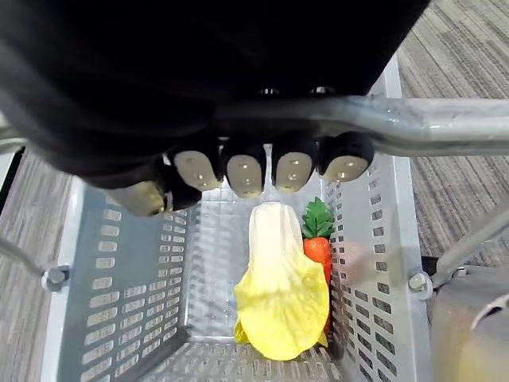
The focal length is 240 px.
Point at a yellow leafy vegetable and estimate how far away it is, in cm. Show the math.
Pixel: (281, 294)
Opposite edges: (240, 281), (326, 282)
Span in pixels = √((326 - 240)² + (282 - 281)²) = 86 px
Physical span ≈ 10.6 cm
Depth = focal length · physical span / span in pixels = 240 · 10.6 / 86 = 29.6 cm
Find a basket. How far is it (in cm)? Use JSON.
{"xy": [144, 310], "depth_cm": 26.7}
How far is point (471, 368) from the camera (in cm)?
11.0
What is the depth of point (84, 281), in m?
0.194
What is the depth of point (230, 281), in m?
0.358
